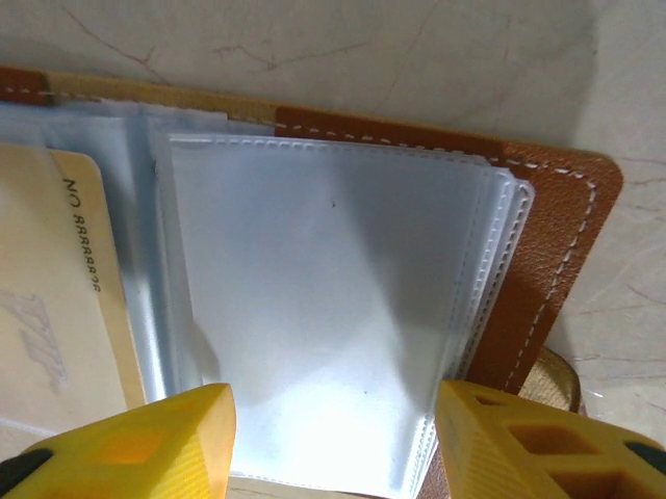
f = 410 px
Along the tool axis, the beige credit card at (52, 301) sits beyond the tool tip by 0.9cm.
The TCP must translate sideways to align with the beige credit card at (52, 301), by 6.4cm left.
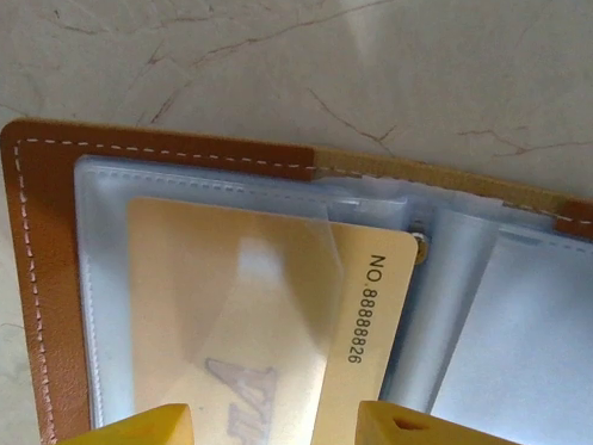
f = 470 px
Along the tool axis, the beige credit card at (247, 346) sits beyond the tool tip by 1.1cm.
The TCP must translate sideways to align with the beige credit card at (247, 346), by 0.5cm left.
